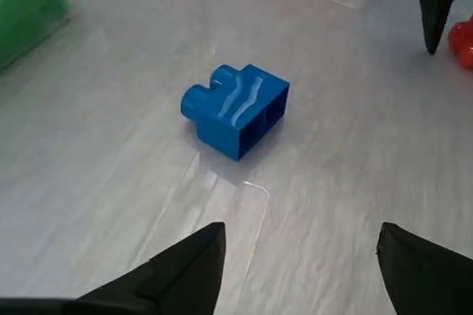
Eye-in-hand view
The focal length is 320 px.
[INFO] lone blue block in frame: yes
